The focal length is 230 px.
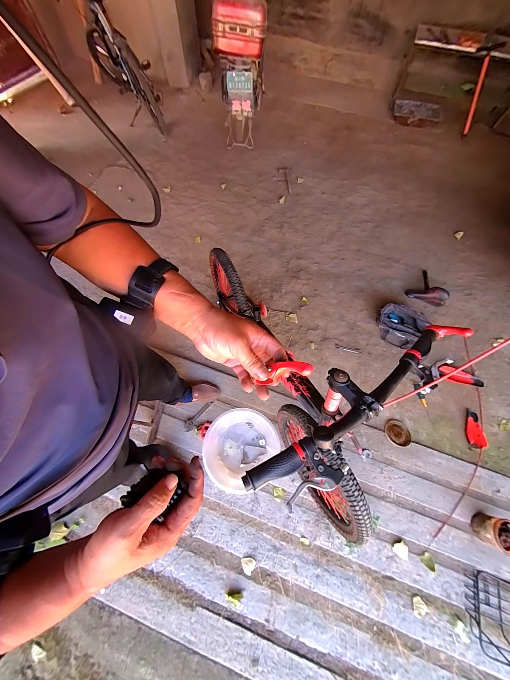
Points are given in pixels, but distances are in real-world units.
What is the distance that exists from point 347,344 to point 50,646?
1.799 metres

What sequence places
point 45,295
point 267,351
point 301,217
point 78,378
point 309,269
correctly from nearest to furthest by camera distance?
point 45,295, point 78,378, point 267,351, point 309,269, point 301,217

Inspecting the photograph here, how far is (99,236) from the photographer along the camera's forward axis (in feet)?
0.941

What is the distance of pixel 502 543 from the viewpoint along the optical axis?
0.909 m

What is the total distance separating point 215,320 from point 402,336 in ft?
4.540

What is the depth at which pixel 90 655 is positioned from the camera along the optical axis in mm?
843

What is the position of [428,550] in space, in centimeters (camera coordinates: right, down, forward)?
(74.1, 89.8, 98.4)

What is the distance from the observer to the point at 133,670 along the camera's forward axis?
834mm

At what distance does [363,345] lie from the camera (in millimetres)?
1401

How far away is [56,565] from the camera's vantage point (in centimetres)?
22.6

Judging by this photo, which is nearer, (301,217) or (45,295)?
(45,295)

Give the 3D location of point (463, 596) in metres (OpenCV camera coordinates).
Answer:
(0.833, 1.024, 0.921)

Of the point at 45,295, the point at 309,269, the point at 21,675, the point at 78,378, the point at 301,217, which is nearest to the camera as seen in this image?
the point at 45,295

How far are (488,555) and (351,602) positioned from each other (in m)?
0.619

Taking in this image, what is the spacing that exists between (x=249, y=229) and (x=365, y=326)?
3.696ft

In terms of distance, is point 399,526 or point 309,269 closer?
point 399,526

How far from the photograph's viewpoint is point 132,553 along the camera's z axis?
0.222 meters

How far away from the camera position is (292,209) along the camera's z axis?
5.989 ft

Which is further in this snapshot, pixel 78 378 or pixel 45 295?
pixel 78 378

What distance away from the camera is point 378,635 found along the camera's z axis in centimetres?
87.6

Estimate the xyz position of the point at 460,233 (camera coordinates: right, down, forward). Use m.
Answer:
(1.418, -0.734, 1.596)

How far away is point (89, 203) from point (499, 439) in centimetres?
180.6

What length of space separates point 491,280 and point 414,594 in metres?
1.773
